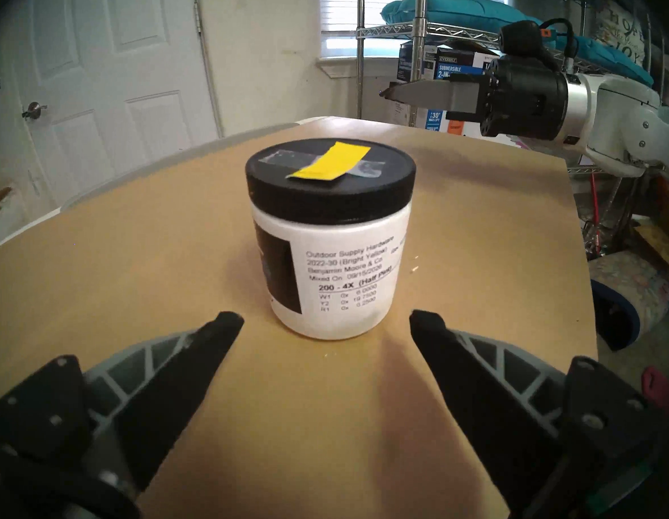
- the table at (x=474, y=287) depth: 17.0cm.
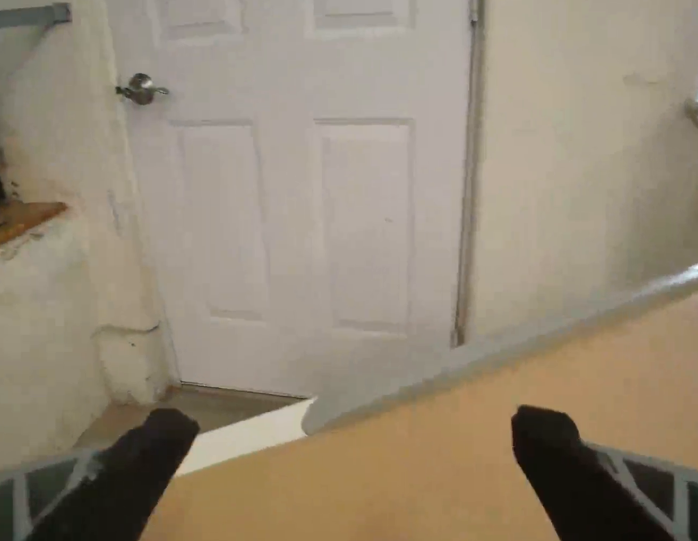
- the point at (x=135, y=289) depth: 138.6cm.
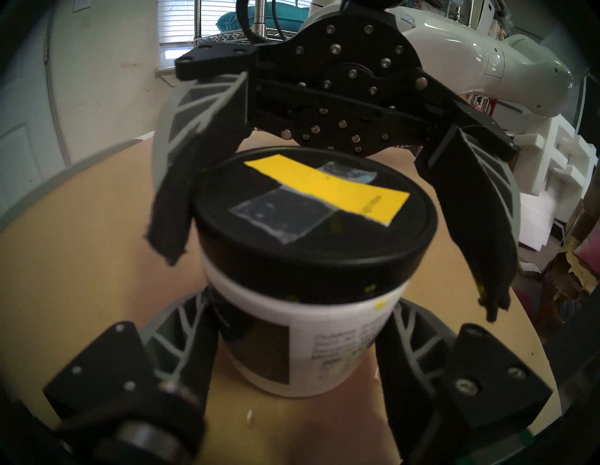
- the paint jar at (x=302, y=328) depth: 6.1cm.
